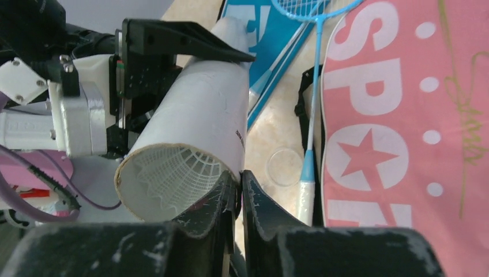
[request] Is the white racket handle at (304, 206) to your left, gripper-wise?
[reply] No
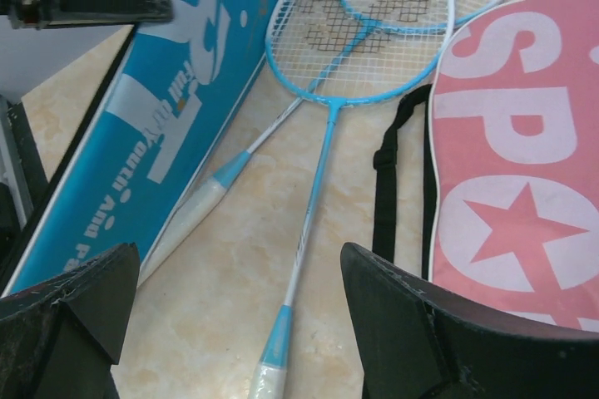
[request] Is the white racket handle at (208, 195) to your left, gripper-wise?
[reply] Yes
